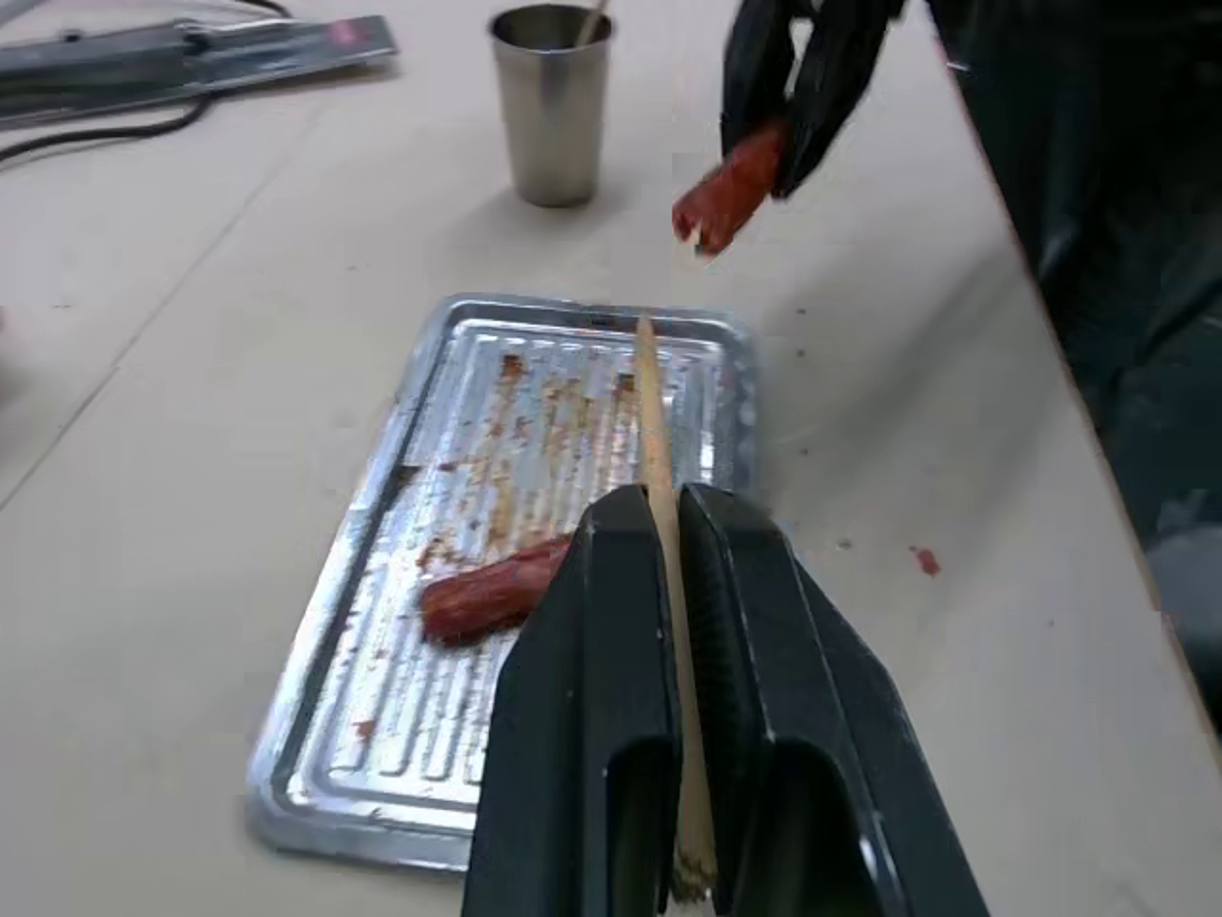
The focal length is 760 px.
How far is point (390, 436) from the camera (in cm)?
29.1
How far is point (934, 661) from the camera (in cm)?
23.5
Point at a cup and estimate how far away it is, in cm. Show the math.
Position in the image: (550, 98)
Opposite edges: (501, 109), (604, 103)
Size in pixels = √((604 − 501)² + (109 − 103)²) = 103 px
Actual size ≈ 5.3 cm
Distance from the camera = focal length × actual size ÷ size in pixels = 760 × 5.3 ÷ 103 = 39.1 cm
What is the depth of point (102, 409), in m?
0.31
